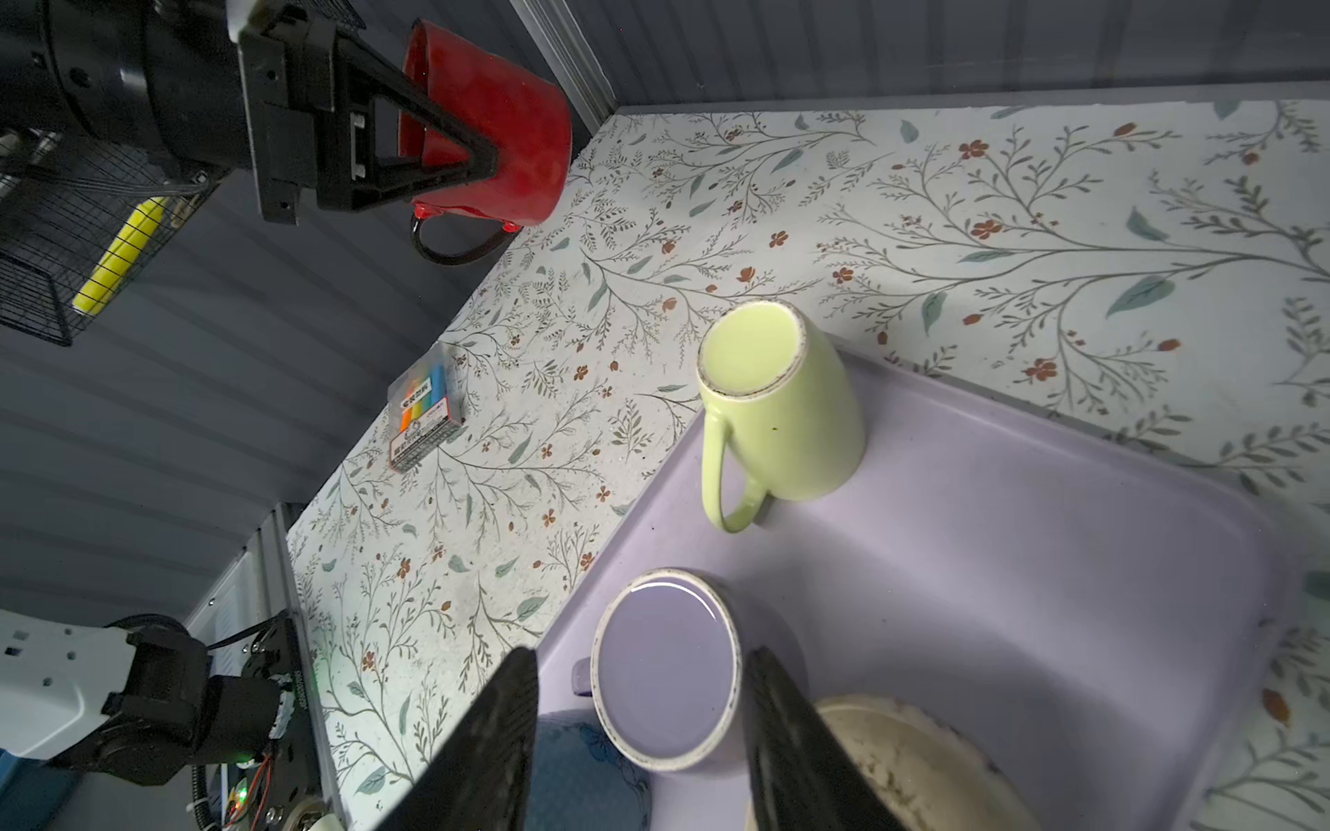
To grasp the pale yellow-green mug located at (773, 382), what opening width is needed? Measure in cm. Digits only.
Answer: 7.8
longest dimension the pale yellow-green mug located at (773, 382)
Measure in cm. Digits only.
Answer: 11.4
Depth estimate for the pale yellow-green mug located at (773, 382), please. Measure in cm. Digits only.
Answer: 21.8
